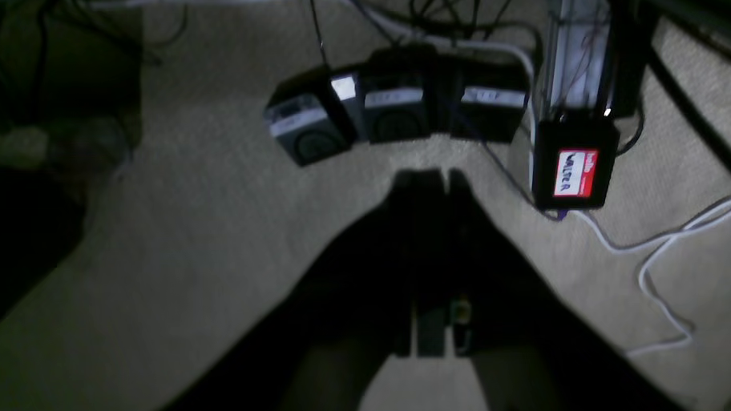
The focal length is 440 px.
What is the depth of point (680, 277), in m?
0.838
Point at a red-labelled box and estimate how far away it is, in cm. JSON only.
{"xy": [575, 172], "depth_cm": 59.0}
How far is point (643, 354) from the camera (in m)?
0.993
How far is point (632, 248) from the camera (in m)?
0.798
